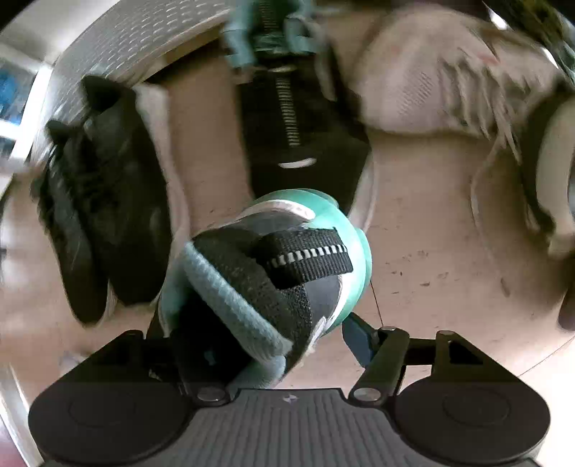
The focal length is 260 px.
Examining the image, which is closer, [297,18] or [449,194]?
[297,18]

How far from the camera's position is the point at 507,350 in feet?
0.594

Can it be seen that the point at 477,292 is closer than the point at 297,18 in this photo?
No

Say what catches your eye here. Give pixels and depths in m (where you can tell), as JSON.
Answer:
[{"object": "teal-and-black sneaker", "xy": [272, 259]}, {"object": "floor", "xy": [431, 234], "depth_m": 0.208}]

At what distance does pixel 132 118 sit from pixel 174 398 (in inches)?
9.40

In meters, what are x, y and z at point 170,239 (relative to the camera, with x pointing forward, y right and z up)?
(0.226, -0.110, 0.008)

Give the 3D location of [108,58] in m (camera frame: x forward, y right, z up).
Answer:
(0.238, -0.261, 0.270)

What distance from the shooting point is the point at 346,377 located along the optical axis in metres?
0.214

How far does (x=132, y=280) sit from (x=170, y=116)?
0.190 m

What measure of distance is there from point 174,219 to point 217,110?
12.6cm

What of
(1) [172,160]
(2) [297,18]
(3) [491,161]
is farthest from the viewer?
(1) [172,160]

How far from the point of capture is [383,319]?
213mm

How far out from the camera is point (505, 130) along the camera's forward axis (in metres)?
0.145

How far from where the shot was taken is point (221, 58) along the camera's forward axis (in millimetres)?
255

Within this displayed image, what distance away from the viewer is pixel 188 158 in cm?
25.3

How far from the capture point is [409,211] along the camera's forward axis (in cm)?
21.3

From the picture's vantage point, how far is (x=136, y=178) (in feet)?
0.642

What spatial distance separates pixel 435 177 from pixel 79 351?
49.5 cm
